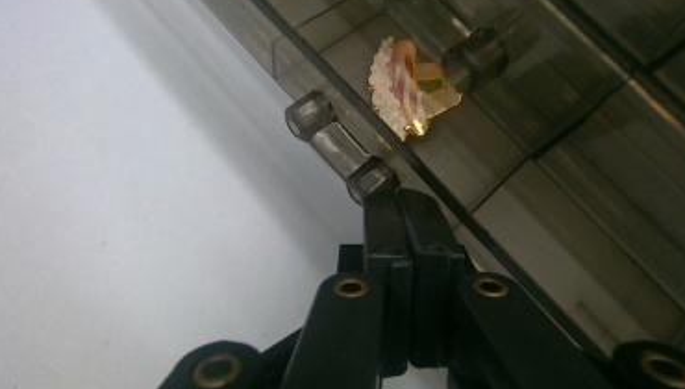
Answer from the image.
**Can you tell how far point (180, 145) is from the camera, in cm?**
12.3 cm

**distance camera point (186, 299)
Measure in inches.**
4.3 in

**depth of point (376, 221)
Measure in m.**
0.085 m

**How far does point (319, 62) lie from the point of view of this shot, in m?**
0.134 m

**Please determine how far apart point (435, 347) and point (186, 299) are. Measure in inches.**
2.7 in

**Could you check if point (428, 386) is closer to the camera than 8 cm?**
no

